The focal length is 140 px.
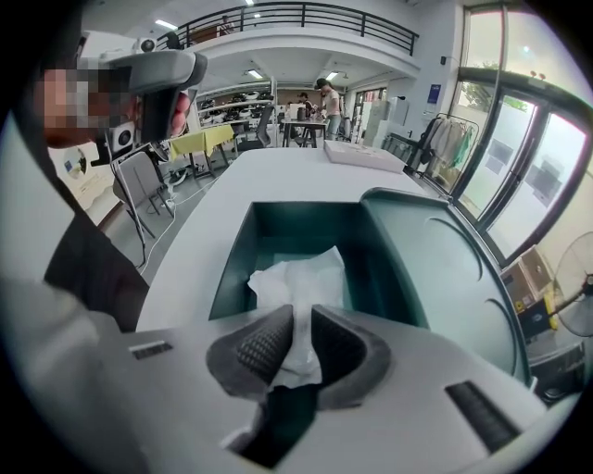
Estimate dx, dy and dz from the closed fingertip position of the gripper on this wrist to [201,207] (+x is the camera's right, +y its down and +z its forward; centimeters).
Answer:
(-18.3, -10.4, 12.3)

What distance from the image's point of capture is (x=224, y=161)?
83.74 inches

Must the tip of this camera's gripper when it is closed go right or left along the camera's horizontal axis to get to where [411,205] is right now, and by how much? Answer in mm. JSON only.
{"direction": "right", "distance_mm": 136}

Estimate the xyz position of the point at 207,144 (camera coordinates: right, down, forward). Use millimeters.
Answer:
(-1229, -1172, 1426)

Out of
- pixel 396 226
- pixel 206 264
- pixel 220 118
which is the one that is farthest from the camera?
pixel 220 118

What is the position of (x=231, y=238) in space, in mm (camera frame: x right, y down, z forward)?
(-99, 5, 185)

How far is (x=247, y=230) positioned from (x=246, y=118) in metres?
3.91

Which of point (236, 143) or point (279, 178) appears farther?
point (236, 143)

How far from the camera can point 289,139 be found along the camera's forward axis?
1734 mm

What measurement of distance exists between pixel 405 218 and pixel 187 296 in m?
0.25

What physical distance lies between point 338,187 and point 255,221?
0.708ft

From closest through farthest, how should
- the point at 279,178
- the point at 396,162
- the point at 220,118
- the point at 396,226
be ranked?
the point at 396,226 < the point at 279,178 < the point at 396,162 < the point at 220,118

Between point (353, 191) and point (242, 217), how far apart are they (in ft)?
0.76

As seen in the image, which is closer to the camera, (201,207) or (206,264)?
(206,264)

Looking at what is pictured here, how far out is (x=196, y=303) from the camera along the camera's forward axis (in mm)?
122

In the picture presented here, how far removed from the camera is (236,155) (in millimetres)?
1680

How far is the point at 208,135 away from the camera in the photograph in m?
1.39

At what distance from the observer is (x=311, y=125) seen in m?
1.62

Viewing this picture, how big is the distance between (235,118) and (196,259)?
157.04 inches

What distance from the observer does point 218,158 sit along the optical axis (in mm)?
2433

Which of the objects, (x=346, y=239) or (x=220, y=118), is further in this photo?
(x=220, y=118)

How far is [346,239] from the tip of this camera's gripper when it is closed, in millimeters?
110

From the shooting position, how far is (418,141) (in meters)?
2.18

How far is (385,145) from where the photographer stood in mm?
2846

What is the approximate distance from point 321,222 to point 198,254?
169mm

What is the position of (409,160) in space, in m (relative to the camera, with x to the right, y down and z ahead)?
(2.436, -1.682, 2.476)
